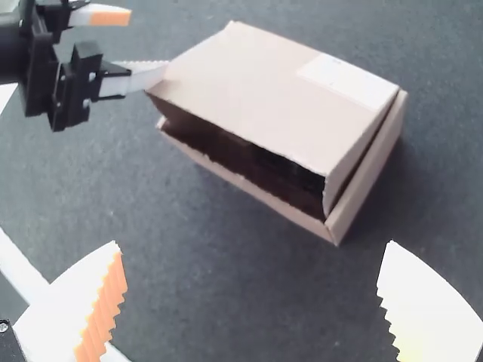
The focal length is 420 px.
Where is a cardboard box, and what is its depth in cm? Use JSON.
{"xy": [297, 126], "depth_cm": 27.9}
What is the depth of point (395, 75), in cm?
39.9
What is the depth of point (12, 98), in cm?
57.3
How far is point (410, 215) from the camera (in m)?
0.358
